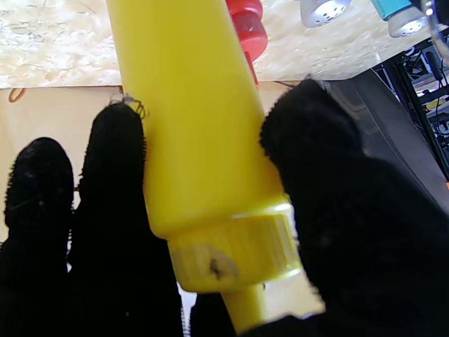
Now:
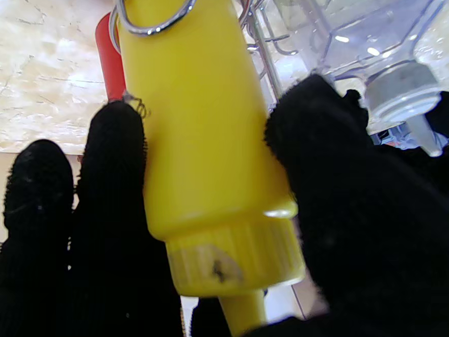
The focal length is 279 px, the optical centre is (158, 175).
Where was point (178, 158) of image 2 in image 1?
moved
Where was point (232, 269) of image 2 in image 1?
moved
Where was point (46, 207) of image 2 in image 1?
on the gripper
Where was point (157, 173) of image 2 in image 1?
moved
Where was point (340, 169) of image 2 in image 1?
on the gripper
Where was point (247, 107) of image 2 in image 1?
moved
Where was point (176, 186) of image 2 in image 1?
moved
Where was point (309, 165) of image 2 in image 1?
on the gripper
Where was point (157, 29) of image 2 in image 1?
out of view
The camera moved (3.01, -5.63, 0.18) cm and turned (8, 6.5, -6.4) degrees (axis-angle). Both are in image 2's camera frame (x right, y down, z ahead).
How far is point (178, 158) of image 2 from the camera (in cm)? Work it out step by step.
In image 1: it moved, so can't triangulate
Depth ~ 8.9 cm
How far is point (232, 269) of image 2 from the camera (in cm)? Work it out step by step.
In image 1: it moved, so can't triangulate
Depth ~ 7.8 cm
